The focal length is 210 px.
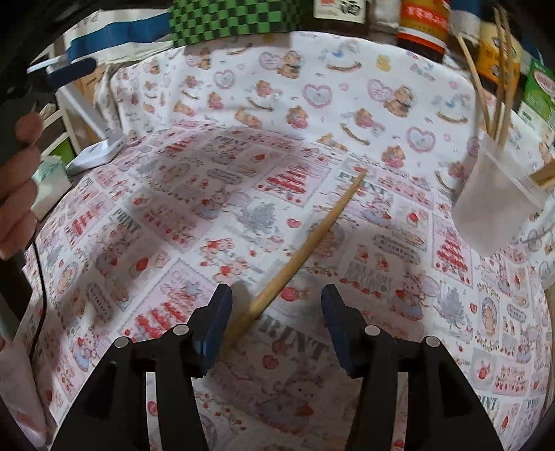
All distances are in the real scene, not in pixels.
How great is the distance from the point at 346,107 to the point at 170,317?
0.873 feet

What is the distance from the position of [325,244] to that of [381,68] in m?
0.194

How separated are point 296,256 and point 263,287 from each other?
32 millimetres

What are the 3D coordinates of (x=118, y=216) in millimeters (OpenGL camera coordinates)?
(-163, 18, -173)

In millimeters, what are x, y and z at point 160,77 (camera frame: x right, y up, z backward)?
(-213, 285, -266)

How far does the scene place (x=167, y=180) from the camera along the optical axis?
0.207 m

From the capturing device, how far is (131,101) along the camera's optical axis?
0.334 metres

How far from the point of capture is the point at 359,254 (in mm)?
151

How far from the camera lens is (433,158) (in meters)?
0.193

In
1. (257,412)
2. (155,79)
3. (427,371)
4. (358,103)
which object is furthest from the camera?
(155,79)

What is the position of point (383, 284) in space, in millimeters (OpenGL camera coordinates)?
(74, -36, -134)

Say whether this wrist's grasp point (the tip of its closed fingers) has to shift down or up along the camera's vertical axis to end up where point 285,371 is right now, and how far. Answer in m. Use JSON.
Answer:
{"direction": "down", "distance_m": 0.040}

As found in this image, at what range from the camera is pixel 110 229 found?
6.40 inches

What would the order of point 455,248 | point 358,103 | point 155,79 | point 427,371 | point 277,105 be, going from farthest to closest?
point 155,79 → point 277,105 → point 358,103 → point 455,248 → point 427,371

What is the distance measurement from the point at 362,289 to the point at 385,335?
0.065m

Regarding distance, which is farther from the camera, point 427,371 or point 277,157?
point 277,157

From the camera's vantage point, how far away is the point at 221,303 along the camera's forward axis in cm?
9.6

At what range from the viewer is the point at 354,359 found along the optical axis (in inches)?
2.51

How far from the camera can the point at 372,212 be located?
0.589ft

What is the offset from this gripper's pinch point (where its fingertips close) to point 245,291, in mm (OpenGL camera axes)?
(-22, 0, -2)

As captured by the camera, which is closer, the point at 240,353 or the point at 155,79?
the point at 240,353

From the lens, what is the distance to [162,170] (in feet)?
0.721

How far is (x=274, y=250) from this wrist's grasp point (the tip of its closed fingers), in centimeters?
3.4

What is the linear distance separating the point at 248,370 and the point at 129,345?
67 mm

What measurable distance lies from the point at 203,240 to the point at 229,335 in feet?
0.246

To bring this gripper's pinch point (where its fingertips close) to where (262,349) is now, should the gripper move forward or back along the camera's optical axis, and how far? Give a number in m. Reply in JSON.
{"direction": "back", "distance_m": 0.021}
